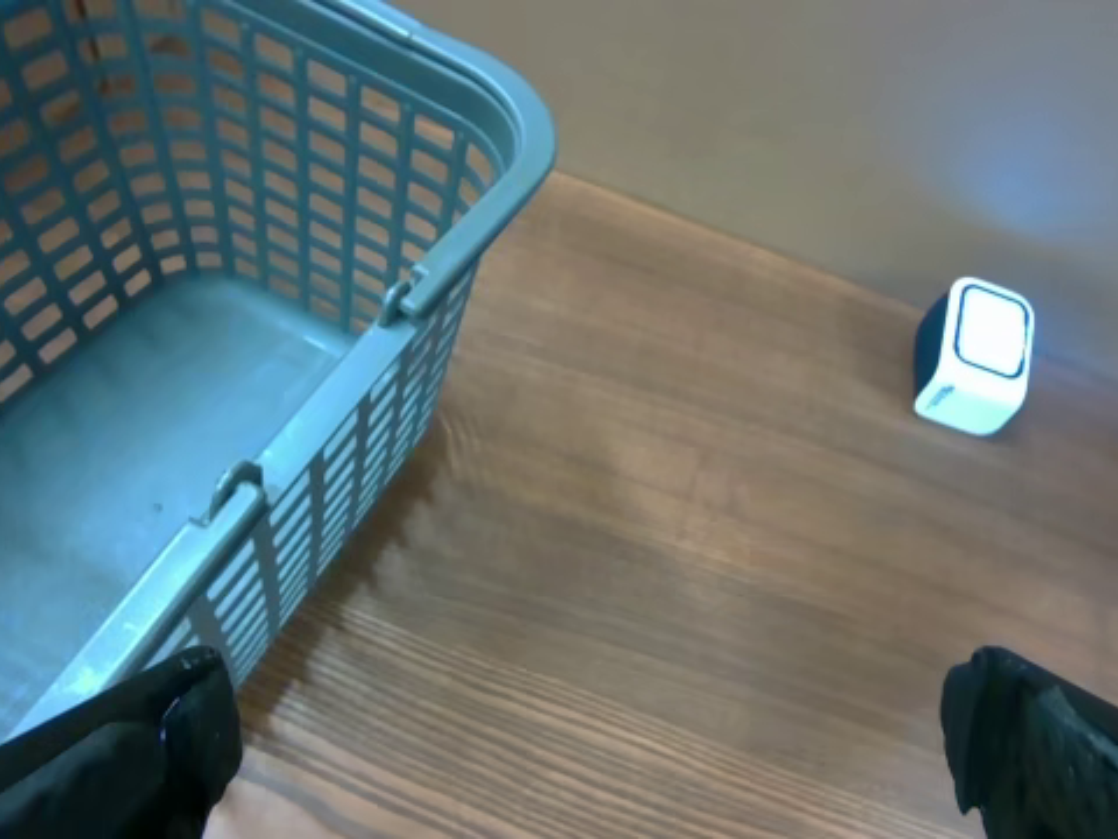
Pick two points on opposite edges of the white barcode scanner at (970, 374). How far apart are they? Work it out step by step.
True size ≈ 14.4 cm
Opposite edges: (966, 431), (979, 280)
Size in pixels = √((979 - 966)² + (431 - 280)²) = 152 px
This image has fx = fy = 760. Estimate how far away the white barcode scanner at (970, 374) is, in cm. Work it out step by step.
Distance = focal length · true size / size in pixels = 760 · 14.4 / 152 = 72.0 cm
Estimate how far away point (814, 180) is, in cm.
73.7
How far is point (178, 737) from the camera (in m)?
0.084
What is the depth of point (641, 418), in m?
0.647
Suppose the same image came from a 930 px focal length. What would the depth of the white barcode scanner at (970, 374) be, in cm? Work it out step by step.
Distance = focal length · true size / size in pixels = 930 · 14.4 / 152 = 88.1 cm
